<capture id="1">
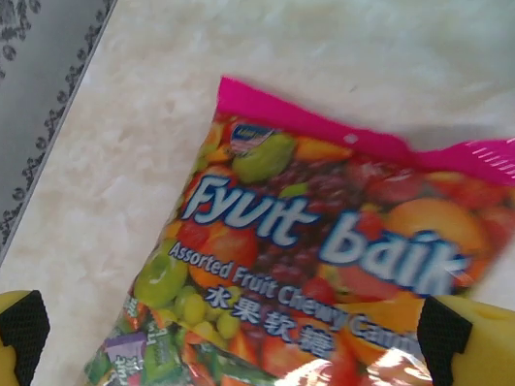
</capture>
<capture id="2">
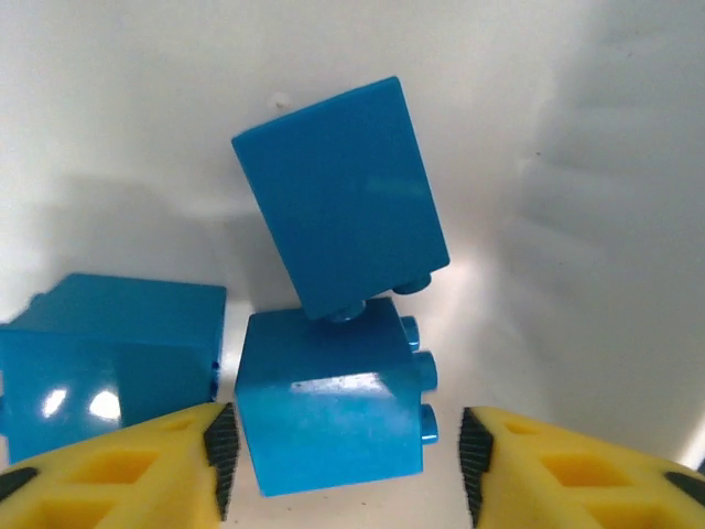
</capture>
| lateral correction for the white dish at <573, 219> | Right. |
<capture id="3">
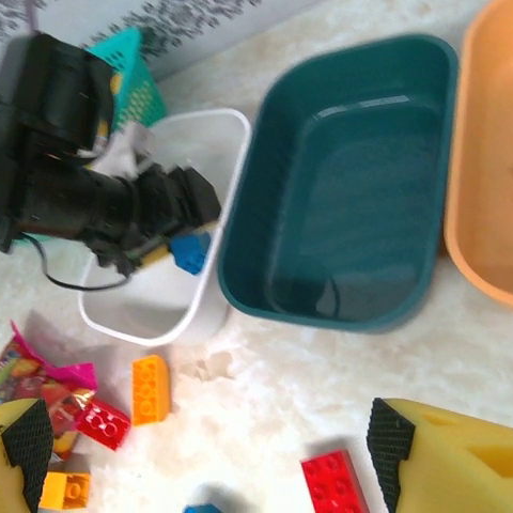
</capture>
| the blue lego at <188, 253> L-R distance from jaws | Left by 0.8 in. |
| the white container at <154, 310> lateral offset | Left by 2.3 in. |
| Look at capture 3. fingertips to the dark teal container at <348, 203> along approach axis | 11.6 in. |
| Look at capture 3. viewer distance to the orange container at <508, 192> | 12.0 in. |
